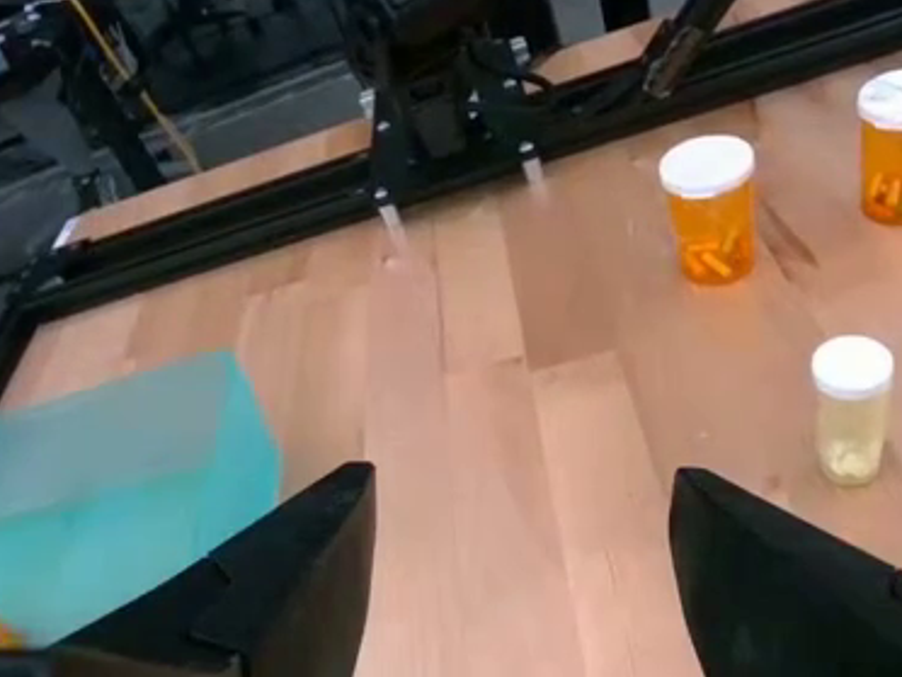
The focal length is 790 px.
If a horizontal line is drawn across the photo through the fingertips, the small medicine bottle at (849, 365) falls above it.
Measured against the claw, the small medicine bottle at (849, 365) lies right.
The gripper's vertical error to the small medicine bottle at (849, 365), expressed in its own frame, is 39 mm down.
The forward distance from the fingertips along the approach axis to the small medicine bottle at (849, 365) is 170 mm.
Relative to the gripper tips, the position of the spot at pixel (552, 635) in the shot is lower.
